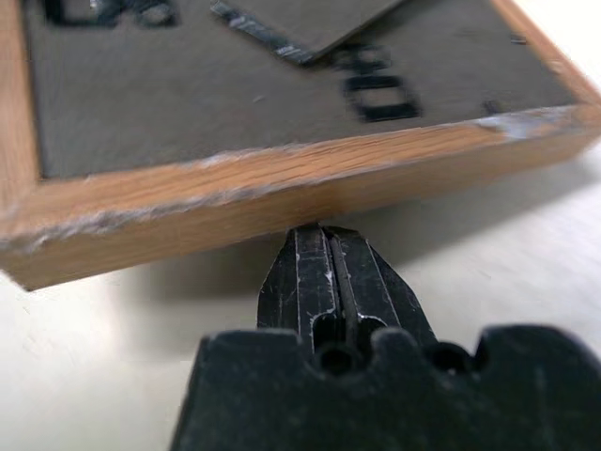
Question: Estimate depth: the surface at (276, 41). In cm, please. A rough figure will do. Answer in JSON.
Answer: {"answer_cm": 11}

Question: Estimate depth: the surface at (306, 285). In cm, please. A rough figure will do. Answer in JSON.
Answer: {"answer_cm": 7}

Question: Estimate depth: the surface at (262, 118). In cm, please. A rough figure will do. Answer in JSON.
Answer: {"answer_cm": 9}

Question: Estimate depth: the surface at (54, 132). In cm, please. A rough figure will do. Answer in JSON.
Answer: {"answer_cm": 8}

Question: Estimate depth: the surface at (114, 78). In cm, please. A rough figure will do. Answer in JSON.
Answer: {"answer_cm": 9}

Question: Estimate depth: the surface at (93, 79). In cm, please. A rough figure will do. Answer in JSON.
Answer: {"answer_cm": 9}

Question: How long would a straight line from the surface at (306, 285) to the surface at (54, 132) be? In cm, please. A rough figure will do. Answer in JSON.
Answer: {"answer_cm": 6}

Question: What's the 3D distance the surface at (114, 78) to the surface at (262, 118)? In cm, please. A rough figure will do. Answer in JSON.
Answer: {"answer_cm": 4}

